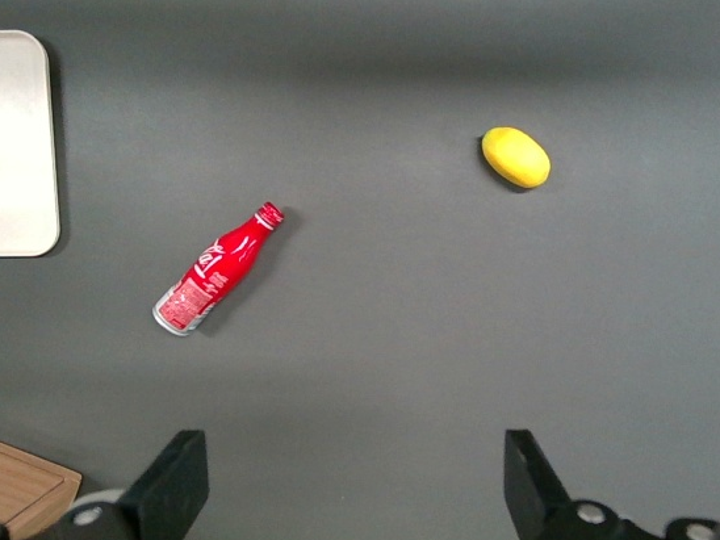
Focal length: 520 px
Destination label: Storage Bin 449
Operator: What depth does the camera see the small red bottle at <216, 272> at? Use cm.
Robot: 55.4
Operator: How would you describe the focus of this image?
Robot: Generally sharp and clear.
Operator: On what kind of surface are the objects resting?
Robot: The objects are resting on a plain, smooth grey surface.
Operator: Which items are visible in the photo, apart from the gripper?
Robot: A red bottle, a yellow lemon-like object, a pale tray-like object and a wooden item.
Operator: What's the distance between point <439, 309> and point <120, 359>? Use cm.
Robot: 37.1
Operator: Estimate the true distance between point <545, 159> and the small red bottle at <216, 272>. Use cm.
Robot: 36.6
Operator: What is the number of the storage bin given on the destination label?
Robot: The destination label gives storage bin number 449.
